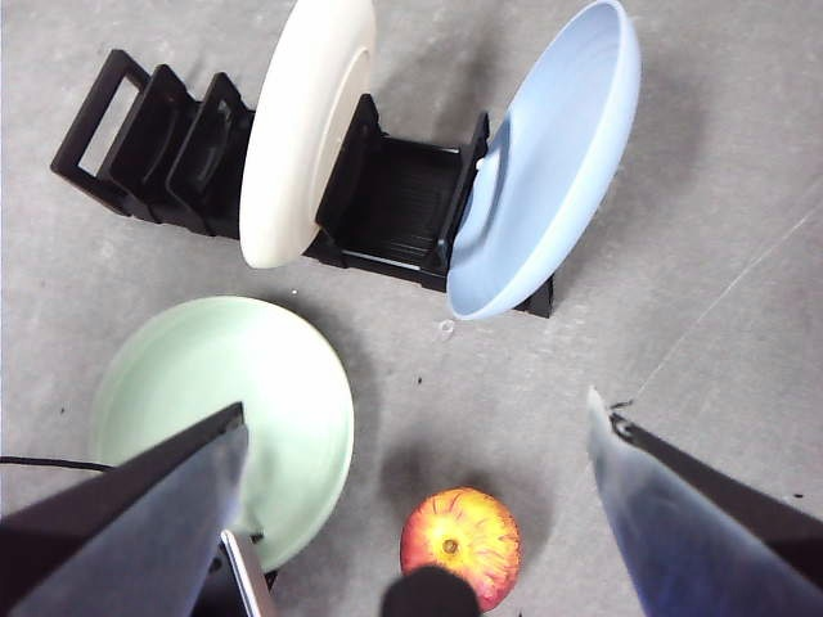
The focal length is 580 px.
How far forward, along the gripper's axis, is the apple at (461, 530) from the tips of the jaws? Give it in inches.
Roughly 5.8 in.

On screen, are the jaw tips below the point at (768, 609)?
No.

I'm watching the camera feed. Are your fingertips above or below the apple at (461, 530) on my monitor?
In the camera image, the fingertips are above the apple at (461, 530).

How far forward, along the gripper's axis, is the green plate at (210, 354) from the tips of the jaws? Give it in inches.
Roughly 12.1 in.

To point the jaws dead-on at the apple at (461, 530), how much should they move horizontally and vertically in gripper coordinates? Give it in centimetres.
In the gripper frame, pointing the fingers straight at the apple at (461, 530) calls for a shift of 2.3 cm to the right and 16.6 cm down.

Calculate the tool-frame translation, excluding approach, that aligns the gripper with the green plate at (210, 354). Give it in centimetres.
It's 16.9 cm to the left and 13.3 cm down.

